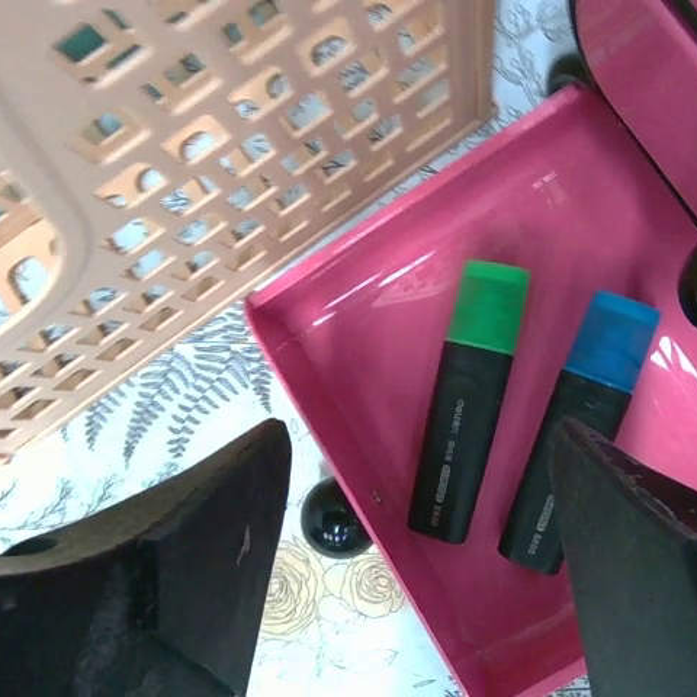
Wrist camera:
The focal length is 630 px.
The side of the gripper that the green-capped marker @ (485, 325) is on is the right.
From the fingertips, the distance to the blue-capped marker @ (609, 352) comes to 10.4 cm.
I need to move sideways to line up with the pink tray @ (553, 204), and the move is 5.3 cm to the right.
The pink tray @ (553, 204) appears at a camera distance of 24.9 cm.
